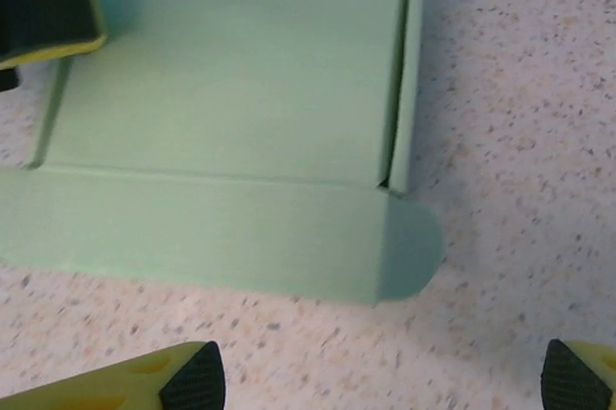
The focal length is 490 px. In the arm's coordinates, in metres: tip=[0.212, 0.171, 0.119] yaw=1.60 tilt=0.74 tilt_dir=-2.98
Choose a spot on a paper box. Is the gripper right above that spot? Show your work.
Paper box: pixel (230, 66)
Where the gripper would land: (415, 342)
Gap right in the image ~ -0.069 m
Gap up in the image ~ 0.108 m
Image right, in the arm's axes = (cos(yaw), sin(yaw)) = (cos(1.60), sin(1.60)) = (-0.029, 1.000)
Image up, in the arm's axes = (-sin(yaw), cos(yaw)) = (-1.000, -0.029)
Move = gap right * image right + gap up * image up = -0.069 * (-0.029, 1.000) + 0.108 * (-1.000, -0.029) = (-0.106, -0.072) m
Goal = tip + move = (0.212, 0.171) + (-0.106, -0.072) = (0.106, 0.099) m
Distance to move = sqrt((-0.106)**2 + (-0.072)**2) = 0.128 m
Lined up (within 0.02 m)? 0.128 >= 0.02, so no
